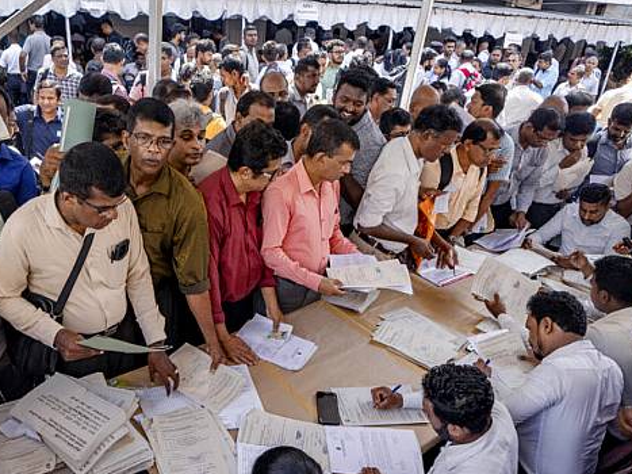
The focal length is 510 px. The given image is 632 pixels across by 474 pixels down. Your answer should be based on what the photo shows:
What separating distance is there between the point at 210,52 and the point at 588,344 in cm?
756

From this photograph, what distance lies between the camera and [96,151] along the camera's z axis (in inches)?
72.0

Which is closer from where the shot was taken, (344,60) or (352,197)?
(352,197)

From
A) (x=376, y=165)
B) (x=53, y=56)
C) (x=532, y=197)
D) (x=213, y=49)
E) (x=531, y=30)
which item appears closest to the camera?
(x=376, y=165)

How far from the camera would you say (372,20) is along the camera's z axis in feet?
50.3

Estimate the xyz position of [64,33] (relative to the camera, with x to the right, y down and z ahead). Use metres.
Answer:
(-7.47, -6.02, 14.77)

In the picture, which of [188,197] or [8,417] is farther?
[188,197]

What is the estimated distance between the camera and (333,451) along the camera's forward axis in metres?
1.98

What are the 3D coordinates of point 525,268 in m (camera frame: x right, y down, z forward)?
(1.39, 0.23, 3.76)

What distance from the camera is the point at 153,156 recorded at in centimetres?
221

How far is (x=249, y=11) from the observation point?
14.2 m

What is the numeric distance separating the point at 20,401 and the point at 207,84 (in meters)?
4.03

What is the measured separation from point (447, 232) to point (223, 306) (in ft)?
6.89

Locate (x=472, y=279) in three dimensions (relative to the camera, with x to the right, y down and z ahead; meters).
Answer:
(0.93, 0.27, 3.31)

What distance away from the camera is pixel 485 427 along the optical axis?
191 cm

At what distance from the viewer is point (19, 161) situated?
2.84 meters

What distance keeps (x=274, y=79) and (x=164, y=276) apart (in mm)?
2738

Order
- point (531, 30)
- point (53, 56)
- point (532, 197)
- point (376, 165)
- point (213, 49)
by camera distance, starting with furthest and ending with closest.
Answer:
point (531, 30), point (213, 49), point (53, 56), point (532, 197), point (376, 165)

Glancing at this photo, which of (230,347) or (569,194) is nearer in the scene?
(230,347)

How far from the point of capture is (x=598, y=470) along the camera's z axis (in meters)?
2.54

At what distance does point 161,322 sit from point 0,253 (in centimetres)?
75

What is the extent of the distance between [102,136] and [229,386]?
1581 mm

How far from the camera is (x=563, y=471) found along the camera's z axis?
7.49 feet
